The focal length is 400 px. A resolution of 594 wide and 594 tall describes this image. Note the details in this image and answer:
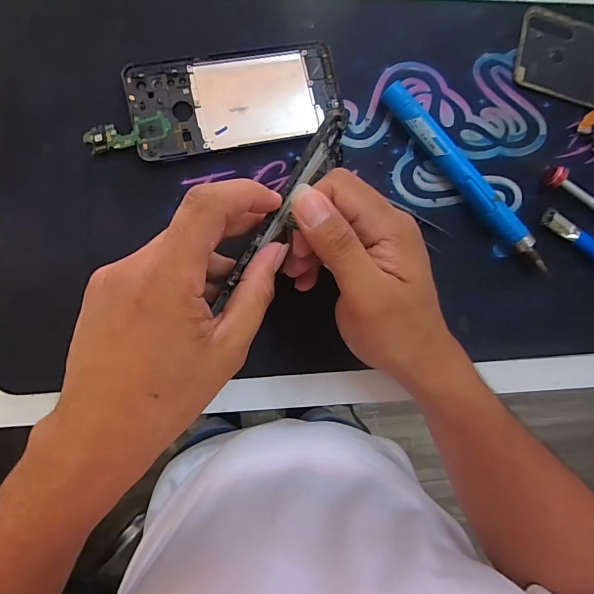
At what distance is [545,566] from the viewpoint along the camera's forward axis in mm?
269

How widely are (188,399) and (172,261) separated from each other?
0.218 ft

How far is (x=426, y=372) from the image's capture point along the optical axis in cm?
22.9

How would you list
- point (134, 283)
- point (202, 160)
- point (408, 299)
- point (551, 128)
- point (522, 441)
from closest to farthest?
point (134, 283) → point (408, 299) → point (522, 441) → point (202, 160) → point (551, 128)

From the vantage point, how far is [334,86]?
31.3 centimetres

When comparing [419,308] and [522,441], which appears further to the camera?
[522,441]

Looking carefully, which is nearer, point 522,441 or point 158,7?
point 522,441

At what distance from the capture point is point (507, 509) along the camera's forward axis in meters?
0.273

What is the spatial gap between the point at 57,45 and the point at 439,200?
30.7 cm

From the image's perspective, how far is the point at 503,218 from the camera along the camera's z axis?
1.000ft

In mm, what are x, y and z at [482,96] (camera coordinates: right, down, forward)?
(153, -165, 331)

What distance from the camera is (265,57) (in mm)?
309

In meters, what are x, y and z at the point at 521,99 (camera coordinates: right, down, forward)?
(0.187, -0.164, 0.334)

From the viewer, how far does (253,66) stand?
1.008 feet

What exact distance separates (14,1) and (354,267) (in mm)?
319

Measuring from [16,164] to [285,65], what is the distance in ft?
0.688

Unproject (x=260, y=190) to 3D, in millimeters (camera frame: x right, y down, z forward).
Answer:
(-18, -53, 201)

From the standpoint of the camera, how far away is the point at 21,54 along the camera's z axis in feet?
0.948

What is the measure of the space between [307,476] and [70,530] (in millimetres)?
159

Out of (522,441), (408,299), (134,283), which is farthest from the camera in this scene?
(522,441)

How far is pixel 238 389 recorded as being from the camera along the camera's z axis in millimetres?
296

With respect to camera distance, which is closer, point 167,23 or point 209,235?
point 209,235
